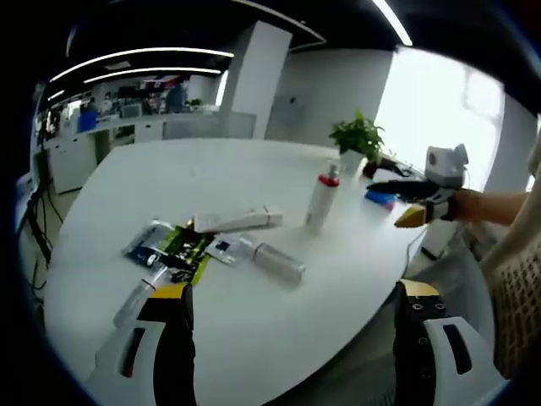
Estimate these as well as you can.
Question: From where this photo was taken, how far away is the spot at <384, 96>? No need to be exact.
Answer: 1.82 m

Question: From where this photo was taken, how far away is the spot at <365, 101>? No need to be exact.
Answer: 2.03 m

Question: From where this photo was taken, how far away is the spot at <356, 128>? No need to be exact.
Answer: 0.93 m

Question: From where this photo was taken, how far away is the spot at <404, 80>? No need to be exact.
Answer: 1.52 m

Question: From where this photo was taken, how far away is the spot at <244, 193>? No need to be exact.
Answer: 0.49 m

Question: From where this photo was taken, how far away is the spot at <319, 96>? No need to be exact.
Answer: 2.52 m

